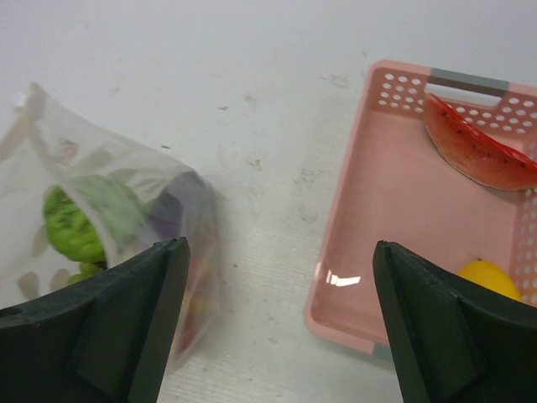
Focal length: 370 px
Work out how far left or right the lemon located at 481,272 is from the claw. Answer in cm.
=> 18.9 centimeters to the right.
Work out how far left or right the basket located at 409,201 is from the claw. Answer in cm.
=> 14.7 centimeters to the right.
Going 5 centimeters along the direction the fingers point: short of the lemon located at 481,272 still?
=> Yes.
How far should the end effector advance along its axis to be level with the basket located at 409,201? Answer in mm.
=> 191 millimeters.
